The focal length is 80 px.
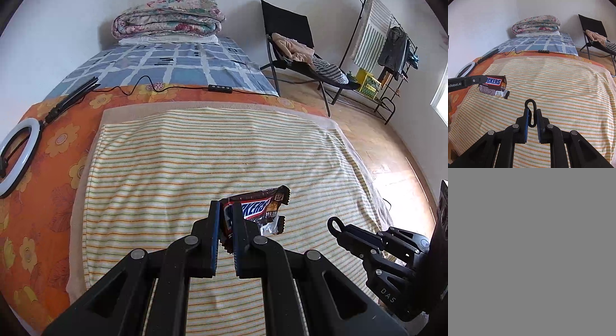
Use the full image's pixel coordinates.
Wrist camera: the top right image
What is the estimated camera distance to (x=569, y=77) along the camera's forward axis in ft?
0.821

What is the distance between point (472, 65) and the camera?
1.539ft

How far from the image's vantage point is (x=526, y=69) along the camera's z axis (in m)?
0.309

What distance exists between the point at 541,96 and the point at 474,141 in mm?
236

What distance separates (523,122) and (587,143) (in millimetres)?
68

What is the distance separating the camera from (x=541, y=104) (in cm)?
19.5

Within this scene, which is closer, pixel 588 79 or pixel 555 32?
pixel 588 79

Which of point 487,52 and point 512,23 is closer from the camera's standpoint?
point 487,52

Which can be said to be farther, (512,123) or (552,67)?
(552,67)

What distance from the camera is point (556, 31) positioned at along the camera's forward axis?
913mm

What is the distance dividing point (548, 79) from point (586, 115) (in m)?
0.161

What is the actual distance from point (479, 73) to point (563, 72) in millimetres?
451

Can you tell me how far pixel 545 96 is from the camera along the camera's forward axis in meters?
0.211

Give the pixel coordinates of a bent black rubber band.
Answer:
(530, 113)

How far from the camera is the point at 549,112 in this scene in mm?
178

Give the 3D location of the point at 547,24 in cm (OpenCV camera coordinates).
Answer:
(21.3, -82.3, 86.5)

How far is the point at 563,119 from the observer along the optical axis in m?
0.160

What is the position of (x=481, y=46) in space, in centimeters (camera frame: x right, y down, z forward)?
(-59.5, -46.3, 73.1)
